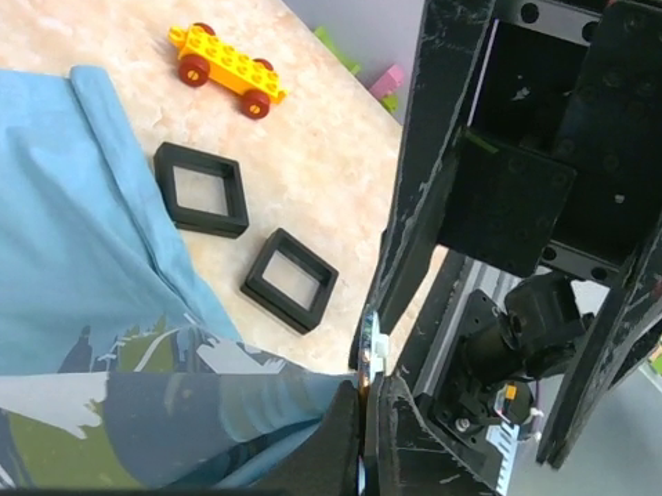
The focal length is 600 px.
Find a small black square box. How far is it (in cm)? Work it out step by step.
Pixel: (228, 224)
Edge pixels: (158, 183), (243, 198)
Apparent span = sqrt((243 - 158)^2 + (198 - 183)^2) = 86 px
Real span ≈ 7.2 cm
Depth = focal length * real span / apparent span = 600 * 7.2 / 86 = 50.2 cm
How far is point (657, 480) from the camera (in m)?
0.788
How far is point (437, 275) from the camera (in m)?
0.681
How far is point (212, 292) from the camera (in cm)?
47.1
